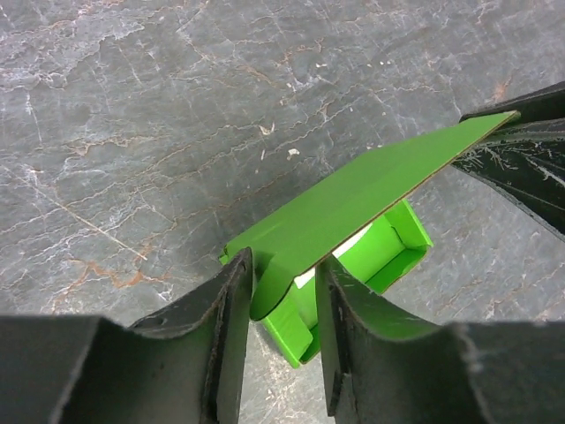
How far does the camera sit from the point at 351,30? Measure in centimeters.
approx. 28.3 cm

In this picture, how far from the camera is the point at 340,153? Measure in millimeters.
approx. 264 mm

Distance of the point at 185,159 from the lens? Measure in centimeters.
approx. 22.4 cm

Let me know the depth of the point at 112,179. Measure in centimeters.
approx. 20.8 cm

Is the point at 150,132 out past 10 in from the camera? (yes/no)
no

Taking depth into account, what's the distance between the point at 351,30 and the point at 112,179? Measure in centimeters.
approx. 21.8 cm

